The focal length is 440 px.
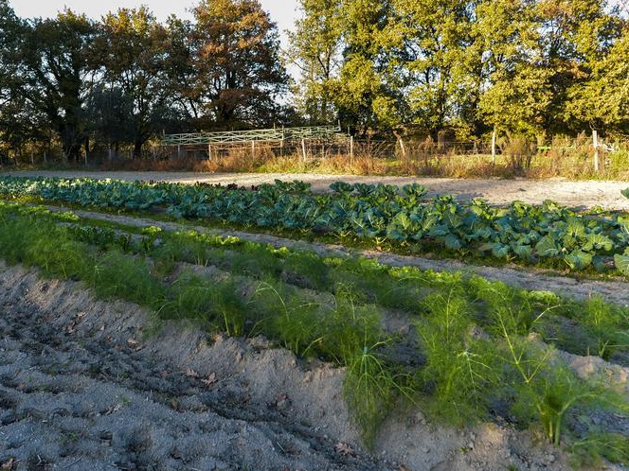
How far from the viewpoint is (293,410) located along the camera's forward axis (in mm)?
2296

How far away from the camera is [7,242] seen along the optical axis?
14.5 feet

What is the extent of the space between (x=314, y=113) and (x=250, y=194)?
43.3 ft

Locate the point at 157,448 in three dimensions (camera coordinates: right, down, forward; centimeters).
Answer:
(-70, 96, 189)

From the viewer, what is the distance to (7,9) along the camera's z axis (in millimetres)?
26535

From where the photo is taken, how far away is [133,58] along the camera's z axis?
90.8ft

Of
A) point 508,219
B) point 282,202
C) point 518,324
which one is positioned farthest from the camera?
point 282,202

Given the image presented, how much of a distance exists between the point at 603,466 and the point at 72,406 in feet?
7.68

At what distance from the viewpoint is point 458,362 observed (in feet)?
6.94

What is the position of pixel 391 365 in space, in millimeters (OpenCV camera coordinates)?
(390, 689, 2431)

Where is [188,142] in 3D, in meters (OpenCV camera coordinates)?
(-6.88, -5.07, 23.27)

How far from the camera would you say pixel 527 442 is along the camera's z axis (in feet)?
6.50

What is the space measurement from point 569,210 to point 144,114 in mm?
25188

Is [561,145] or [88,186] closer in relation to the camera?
[88,186]

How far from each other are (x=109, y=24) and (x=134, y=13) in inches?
74.6

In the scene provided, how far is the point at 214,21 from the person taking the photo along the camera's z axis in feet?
68.8

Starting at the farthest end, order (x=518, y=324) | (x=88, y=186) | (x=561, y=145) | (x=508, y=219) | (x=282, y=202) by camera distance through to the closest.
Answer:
(x=561, y=145) > (x=88, y=186) > (x=282, y=202) > (x=508, y=219) > (x=518, y=324)

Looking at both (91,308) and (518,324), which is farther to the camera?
(91,308)

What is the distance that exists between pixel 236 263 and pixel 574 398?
247cm

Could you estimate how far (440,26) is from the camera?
52.4 feet

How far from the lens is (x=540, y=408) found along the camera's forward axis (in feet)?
6.43

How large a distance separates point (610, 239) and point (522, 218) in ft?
3.43
